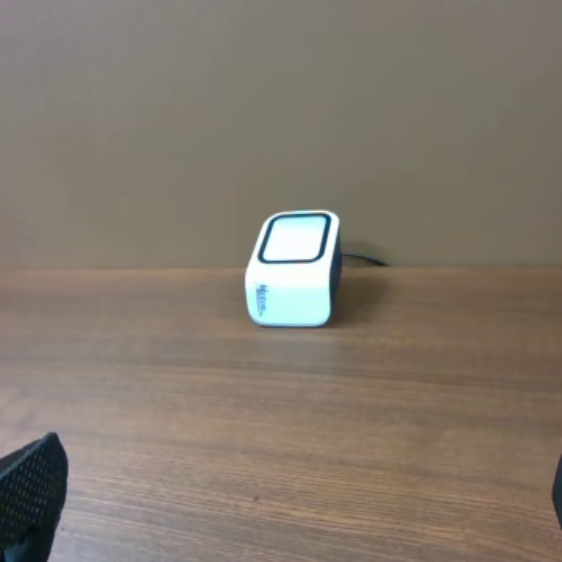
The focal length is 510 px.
* **the white cube scanner at <295, 263> left/right from fingers (centimeters; positive means right):** -2
* **forward distance from the gripper tips along the gripper's axis to the white cube scanner at <295, 263> (centimeters):** 41
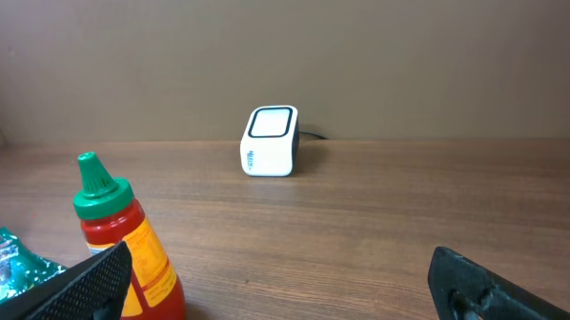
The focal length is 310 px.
* **the bottle at <114, 221> left/right from fingers (centimeters; positive means right):** -12
* **forward distance from the gripper tips along the gripper's axis to the green packet at <12, 269> (centimeters):** 19
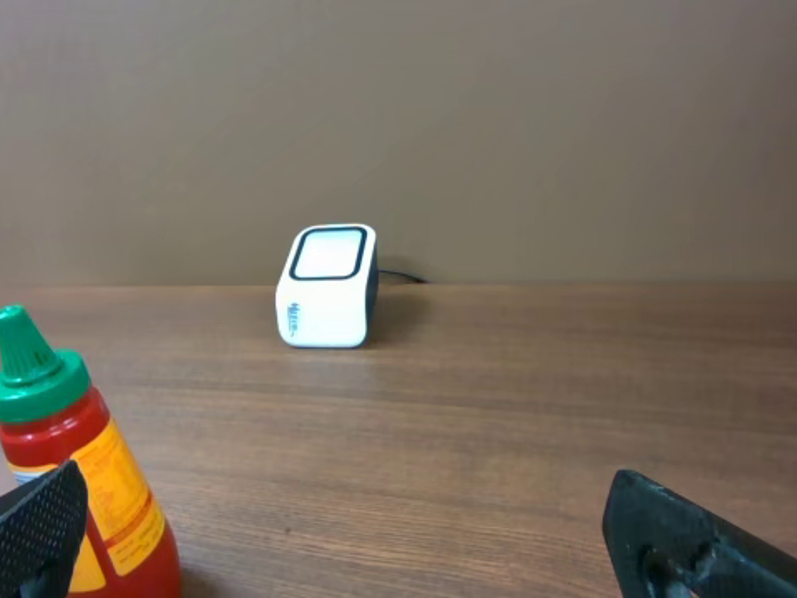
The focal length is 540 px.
* **the white cube scanner at <329, 279> left/right from fingers (centimeters; count right as positive):** -2
* **forward distance from the gripper tips along the gripper's axis to the white cube scanner at <329, 279> (centimeters):** 40
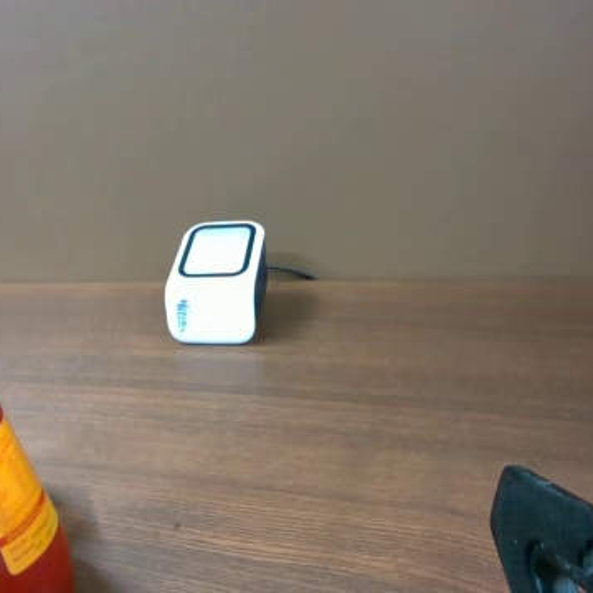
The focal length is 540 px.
* **the white cube scanner at <215, 284> left/right from fingers (centimeters; use signs: + is right):** -2
* **forward distance from the gripper tips along the gripper's axis to the white cube scanner at <215, 284> (centimeters):** 40
